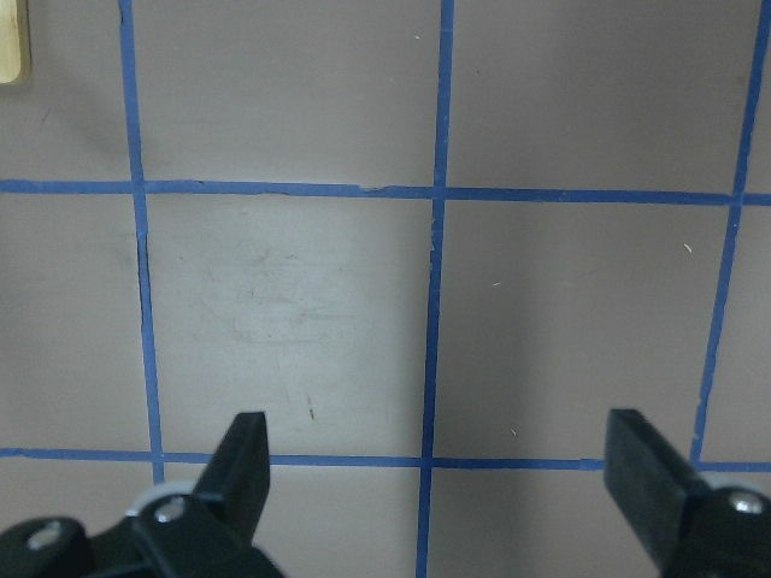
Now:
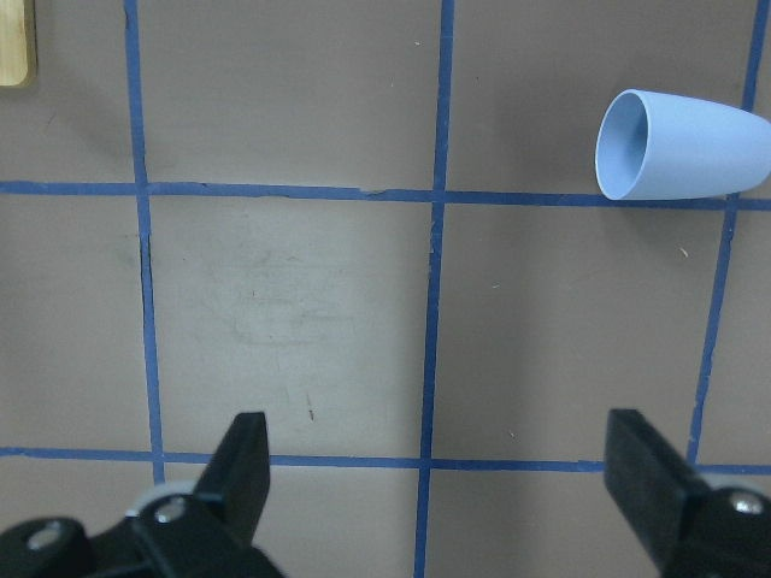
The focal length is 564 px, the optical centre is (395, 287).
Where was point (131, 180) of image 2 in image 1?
[128, 178]
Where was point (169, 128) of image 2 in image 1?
[165, 125]
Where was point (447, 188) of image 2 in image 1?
[447, 184]
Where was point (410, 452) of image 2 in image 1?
[411, 451]
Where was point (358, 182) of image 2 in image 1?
[357, 179]
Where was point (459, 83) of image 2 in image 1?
[459, 78]
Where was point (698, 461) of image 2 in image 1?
[702, 459]
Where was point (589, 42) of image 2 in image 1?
[591, 36]
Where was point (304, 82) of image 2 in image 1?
[301, 78]
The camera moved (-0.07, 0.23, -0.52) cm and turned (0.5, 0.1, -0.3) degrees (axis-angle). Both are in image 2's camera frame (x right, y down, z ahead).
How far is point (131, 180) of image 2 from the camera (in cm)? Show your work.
Match in image 1: (128, 178)
Lens distortion: small
With the camera's turn undone = (128, 178) rotated by (-0.5, -0.1, 0.3) degrees = (128, 182)
Parallax in x = 128 - 131 = -3 px, too small to triangulate
Estimated depth ≈ 45.3 cm
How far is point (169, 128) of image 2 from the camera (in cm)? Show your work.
Match in image 1: (165, 125)
Lens distortion: small
With the camera's turn undone = (165, 125) rotated by (-0.5, -0.1, 0.3) degrees = (165, 129)
Parallax in x = 165 - 169 = -4 px, too small to triangulate
Estimated depth ≈ 44.4 cm
